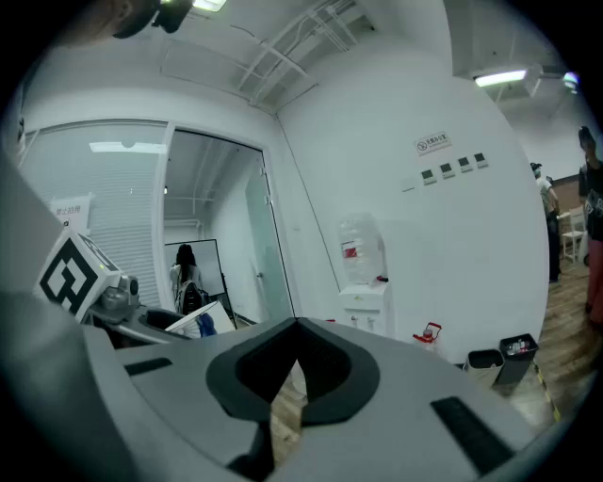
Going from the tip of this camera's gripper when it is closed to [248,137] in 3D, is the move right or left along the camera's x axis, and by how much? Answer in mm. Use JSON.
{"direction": "left", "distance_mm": 537}

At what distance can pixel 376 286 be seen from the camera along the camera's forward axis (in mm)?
823

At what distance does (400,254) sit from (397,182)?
0.513 meters

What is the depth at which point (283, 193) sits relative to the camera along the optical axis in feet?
4.547

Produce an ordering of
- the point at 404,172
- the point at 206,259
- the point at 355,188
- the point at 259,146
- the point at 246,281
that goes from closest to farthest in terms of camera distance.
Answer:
the point at 404,172, the point at 355,188, the point at 259,146, the point at 206,259, the point at 246,281

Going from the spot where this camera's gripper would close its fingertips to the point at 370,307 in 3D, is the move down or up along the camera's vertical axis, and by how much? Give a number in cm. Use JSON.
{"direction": "down", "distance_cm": 34.4}

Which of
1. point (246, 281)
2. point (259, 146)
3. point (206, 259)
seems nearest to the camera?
point (259, 146)

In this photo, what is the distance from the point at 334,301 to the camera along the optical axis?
1.261 m

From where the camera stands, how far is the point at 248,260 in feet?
7.809

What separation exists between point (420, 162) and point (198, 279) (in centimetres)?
219.4

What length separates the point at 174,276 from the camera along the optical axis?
3.559 feet

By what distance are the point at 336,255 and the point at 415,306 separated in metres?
0.737

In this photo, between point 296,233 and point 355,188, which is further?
point 296,233

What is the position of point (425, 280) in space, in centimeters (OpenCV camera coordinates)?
(84.2, 25.3, 77.1)

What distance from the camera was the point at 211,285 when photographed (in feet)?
6.459

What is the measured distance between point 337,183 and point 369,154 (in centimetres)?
34.8

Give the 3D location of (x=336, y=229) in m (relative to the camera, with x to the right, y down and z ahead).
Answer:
(0.307, -0.118, 1.205)

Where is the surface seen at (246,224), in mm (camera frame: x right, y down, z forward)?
(-932, -313, 2315)

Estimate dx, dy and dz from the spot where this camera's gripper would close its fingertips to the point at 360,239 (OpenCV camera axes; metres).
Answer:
(0.373, -0.074, 0.737)

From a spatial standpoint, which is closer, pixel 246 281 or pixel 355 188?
pixel 355 188

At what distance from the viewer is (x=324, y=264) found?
4.290 ft

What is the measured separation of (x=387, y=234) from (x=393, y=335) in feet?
2.519

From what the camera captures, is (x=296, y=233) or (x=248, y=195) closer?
(x=296, y=233)

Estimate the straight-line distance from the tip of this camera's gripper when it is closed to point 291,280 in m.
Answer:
1.184

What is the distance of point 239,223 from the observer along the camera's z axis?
8.157 feet

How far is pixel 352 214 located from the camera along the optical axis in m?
0.890

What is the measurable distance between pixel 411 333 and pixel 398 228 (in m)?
0.816
